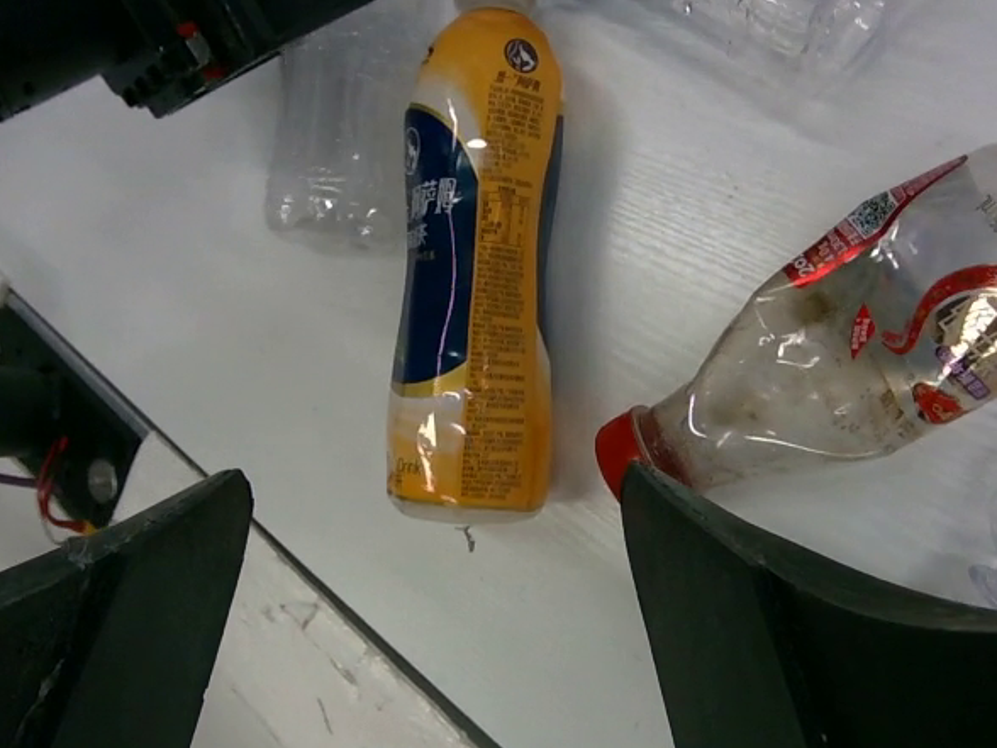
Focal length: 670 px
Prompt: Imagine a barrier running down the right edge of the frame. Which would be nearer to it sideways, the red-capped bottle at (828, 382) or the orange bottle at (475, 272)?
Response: The red-capped bottle.

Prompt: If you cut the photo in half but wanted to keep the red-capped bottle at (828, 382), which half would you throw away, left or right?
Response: Left.

